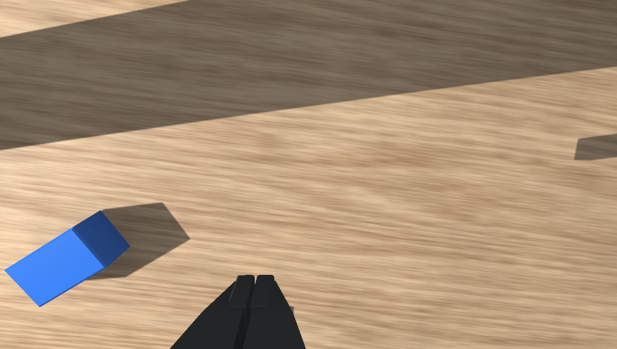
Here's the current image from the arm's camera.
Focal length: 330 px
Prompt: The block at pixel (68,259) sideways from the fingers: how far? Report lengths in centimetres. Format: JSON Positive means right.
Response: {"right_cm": -13.6}

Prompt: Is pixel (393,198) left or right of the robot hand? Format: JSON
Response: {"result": "right"}

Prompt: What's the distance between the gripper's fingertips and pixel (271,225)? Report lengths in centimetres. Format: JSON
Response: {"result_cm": 13.0}

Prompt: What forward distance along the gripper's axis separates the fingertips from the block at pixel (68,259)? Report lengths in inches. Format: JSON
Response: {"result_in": 3.8}

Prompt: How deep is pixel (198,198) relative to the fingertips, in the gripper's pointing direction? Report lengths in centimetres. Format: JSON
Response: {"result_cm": 12.7}

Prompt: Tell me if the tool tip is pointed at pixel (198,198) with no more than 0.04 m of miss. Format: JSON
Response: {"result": false}

